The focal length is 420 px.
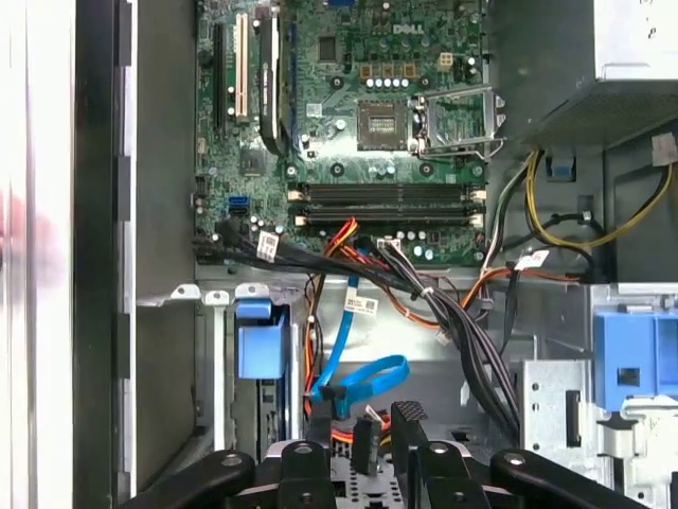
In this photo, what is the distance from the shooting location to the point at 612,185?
0.356 m

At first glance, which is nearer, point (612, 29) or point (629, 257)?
point (612, 29)

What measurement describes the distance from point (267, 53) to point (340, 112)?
0.087 metres

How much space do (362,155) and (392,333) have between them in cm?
15.6

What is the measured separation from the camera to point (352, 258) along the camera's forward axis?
1.006 feet

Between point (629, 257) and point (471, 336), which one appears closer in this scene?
point (471, 336)

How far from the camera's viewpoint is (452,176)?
1.166ft

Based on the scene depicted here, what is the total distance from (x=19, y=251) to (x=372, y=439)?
36.5 cm

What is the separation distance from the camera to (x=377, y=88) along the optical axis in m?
0.356

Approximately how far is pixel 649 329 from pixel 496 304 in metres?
0.131

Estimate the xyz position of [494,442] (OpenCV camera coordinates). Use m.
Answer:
(0.129, 0.150, 0.342)

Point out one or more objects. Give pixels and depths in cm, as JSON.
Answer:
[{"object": "green motherboard", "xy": [360, 118], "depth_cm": 35.5}]

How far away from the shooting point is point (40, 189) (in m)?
0.376

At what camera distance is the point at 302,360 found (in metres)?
0.233

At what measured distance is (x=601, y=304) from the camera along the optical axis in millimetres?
209

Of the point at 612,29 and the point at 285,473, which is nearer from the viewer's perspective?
the point at 285,473

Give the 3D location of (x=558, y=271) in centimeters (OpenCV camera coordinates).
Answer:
(19.3, 1.1, 36.2)

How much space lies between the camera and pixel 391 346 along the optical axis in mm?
369
